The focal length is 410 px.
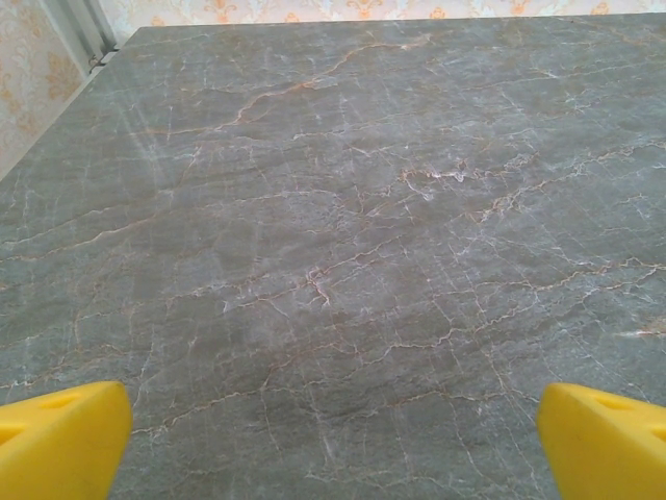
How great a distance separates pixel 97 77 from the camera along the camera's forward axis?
354 millimetres

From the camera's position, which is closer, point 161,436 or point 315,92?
point 161,436

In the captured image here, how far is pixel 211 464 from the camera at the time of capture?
0.15m

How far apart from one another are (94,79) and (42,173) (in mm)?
124

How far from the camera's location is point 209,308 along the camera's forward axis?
19.6cm

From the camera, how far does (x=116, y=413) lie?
0.296 feet

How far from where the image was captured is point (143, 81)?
342 millimetres

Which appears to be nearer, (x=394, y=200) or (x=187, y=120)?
(x=394, y=200)

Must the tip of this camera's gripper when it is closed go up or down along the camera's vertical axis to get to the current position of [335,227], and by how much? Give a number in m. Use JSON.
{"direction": "up", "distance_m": 0.047}

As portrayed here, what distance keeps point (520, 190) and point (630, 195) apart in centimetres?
5.7

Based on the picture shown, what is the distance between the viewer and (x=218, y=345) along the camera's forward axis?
18.4 centimetres

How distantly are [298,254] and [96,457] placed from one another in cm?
14.0

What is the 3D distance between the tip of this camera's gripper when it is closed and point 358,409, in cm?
7.5

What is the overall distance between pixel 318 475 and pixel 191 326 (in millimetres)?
87

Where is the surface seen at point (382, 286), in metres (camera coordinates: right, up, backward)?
(0.026, -0.017, -0.197)

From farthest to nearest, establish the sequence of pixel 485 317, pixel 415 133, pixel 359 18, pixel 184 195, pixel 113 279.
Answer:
1. pixel 359 18
2. pixel 415 133
3. pixel 184 195
4. pixel 113 279
5. pixel 485 317

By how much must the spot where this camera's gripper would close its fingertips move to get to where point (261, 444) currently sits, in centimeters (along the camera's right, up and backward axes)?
(-2.7, -3.9, -6.3)

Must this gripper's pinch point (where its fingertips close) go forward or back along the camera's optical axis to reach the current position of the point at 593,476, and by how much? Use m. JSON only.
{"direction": "back", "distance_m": 0.017}

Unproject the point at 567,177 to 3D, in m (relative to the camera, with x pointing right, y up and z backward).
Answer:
(0.138, 0.042, -0.233)

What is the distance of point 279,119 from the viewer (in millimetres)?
292

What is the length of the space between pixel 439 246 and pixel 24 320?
0.691 ft

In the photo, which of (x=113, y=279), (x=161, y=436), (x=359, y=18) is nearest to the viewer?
(x=161, y=436)

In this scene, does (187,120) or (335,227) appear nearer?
(335,227)

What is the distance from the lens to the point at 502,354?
17.1cm

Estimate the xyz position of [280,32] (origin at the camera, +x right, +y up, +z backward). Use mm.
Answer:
(-45, 205, -382)

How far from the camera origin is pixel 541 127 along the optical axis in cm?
26.3

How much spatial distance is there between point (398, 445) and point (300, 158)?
0.18 m
